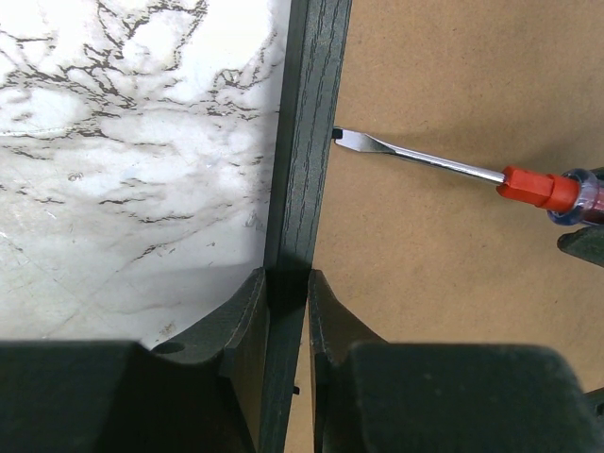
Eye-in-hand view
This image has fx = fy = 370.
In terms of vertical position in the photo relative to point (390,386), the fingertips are further up.
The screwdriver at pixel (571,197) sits 4.1 in from the gripper's fingertips.
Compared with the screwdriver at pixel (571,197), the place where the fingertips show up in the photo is lower.
